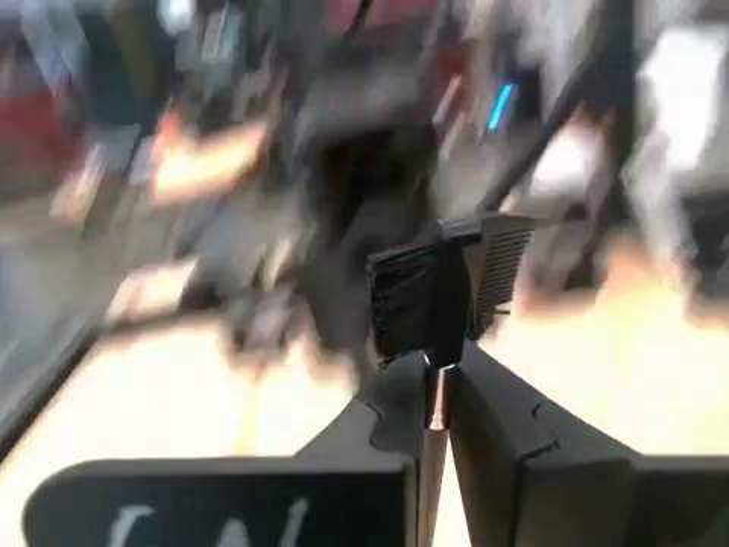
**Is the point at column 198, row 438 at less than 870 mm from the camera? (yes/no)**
Yes

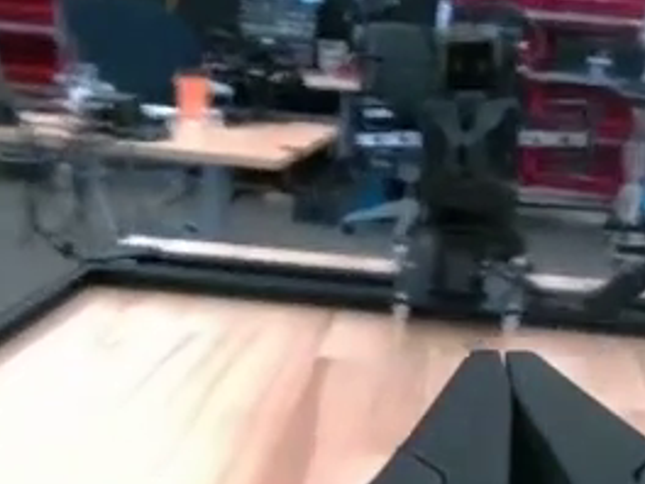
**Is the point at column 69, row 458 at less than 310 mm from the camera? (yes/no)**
No

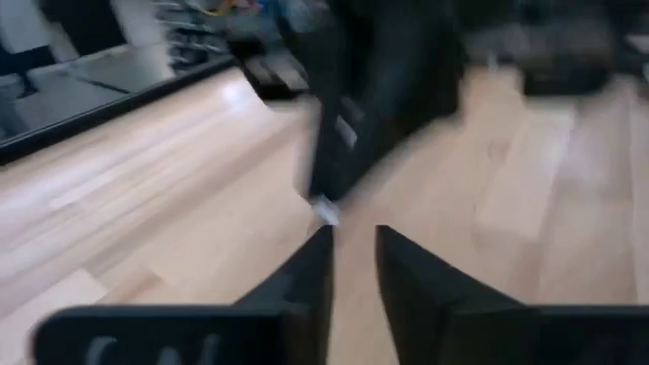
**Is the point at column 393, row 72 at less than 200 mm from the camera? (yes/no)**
Yes

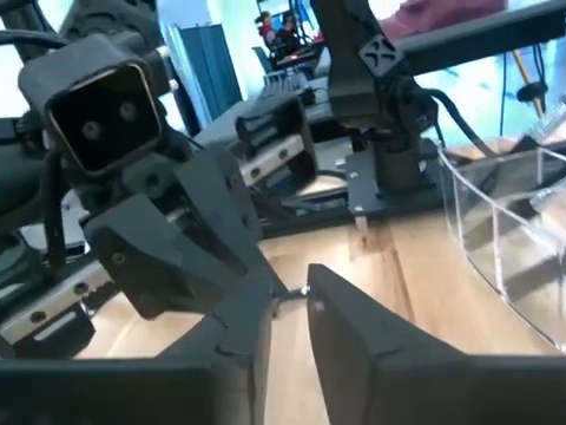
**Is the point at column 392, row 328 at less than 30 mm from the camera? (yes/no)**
No

